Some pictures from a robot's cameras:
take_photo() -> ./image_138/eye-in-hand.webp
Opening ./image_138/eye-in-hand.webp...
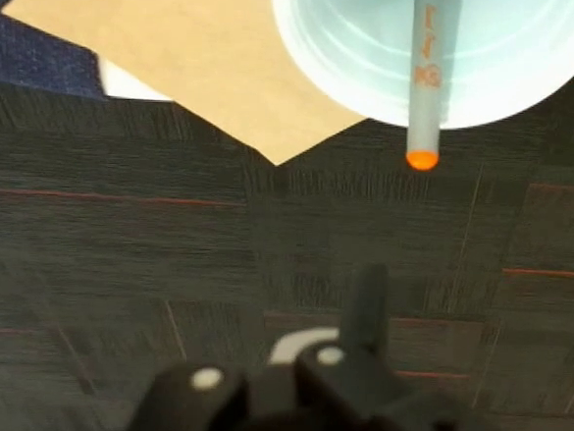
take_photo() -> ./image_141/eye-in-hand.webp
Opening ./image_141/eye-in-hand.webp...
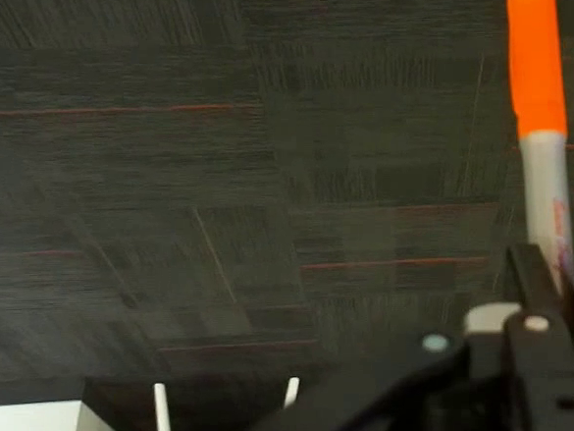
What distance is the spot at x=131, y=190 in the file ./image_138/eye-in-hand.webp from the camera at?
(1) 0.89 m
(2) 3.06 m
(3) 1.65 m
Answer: 3
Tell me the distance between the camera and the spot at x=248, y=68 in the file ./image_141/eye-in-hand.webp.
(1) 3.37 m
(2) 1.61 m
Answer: 2
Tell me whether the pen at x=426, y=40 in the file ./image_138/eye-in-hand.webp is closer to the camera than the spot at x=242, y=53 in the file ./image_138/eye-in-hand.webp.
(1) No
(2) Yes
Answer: 2
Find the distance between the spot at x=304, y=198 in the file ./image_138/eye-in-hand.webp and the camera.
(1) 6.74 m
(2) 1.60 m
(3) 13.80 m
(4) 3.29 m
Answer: 2
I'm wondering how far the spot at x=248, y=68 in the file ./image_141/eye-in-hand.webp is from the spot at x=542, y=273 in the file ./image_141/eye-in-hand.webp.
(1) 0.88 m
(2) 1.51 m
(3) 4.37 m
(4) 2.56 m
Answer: 2
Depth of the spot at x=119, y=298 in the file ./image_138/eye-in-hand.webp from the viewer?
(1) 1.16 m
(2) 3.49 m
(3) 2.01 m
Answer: 3
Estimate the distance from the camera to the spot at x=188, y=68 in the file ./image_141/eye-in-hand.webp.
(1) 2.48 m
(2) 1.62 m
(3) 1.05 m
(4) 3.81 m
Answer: 2
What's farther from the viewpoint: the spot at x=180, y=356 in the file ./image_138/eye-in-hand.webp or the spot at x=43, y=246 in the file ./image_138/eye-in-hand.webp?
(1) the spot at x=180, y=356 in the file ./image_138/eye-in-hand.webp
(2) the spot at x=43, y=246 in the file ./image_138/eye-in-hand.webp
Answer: 1
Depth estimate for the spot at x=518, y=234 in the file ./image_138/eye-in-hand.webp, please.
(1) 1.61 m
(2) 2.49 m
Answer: 1
